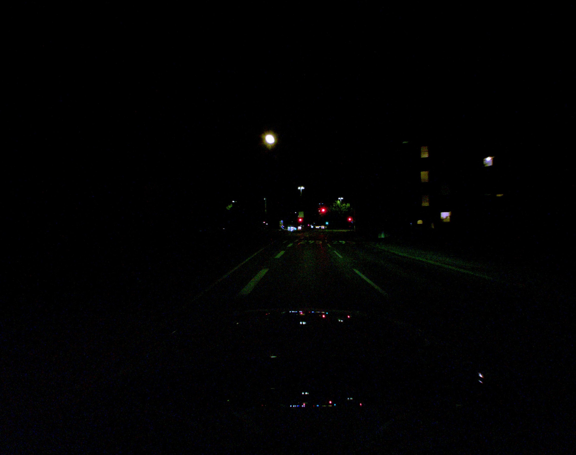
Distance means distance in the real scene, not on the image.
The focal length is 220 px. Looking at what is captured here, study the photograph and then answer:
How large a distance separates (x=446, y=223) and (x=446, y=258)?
753 inches

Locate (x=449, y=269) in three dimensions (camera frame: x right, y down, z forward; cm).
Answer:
(544, 148, 743)

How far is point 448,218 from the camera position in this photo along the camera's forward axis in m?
24.6

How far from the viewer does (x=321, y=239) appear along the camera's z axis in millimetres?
25401

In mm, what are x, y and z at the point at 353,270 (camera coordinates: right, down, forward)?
(2087, 1501, 7371)

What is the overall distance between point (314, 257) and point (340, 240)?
14.4m

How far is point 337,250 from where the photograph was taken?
555 inches

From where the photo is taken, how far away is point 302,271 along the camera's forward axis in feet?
24.0

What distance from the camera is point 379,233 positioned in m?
25.6

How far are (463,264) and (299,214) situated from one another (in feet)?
186

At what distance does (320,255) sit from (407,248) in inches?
224

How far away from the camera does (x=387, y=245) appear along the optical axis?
1534 cm

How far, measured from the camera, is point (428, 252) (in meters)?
11.1

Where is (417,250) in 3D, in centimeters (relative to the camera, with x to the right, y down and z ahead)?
(697, 134, 1193)

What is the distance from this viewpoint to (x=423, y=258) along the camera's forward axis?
360 inches

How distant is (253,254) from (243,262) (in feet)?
7.94

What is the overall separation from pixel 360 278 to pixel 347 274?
0.52 meters

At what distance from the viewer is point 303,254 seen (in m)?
12.1
